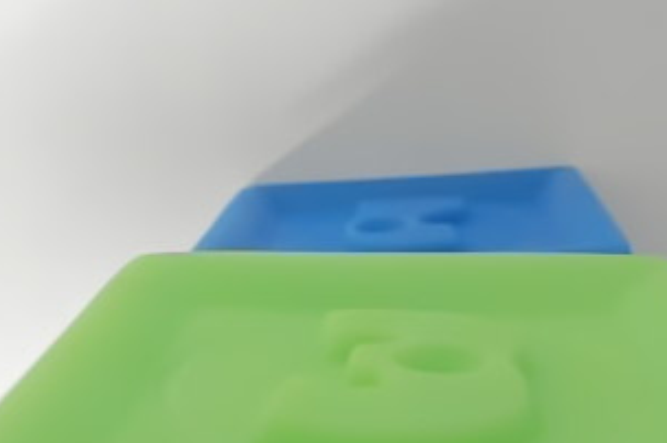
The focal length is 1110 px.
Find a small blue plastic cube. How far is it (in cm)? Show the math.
Location: (547, 209)
Endpoints: (227, 208), (606, 210)
Span in pixels = sqrt((606 - 227)^2 + (210 - 208)^2) = 379 px
Physical span: about 5.6 cm
Depth = focal length * physical span / span in pixels = 1110 * 5.6 / 379 = 16.4 cm
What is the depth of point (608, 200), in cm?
17.4
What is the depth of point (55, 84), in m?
0.17
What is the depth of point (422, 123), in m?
0.17
